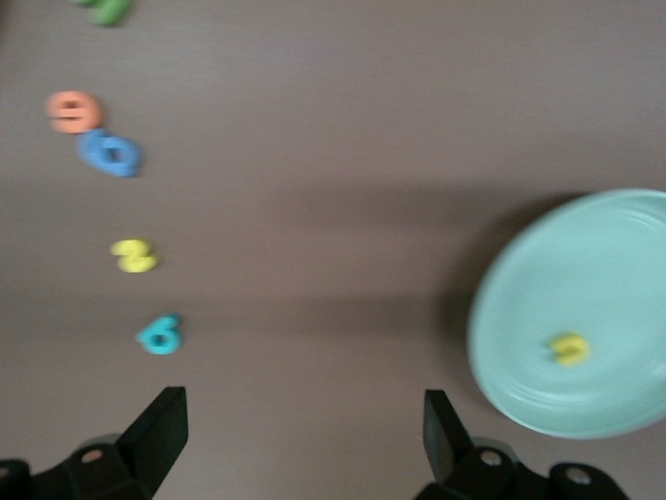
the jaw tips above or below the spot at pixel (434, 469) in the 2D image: above
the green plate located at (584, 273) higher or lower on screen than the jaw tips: higher
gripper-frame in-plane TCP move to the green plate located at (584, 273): 7.8 in to the right, 1.1 in up
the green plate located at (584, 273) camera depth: 11.8 in
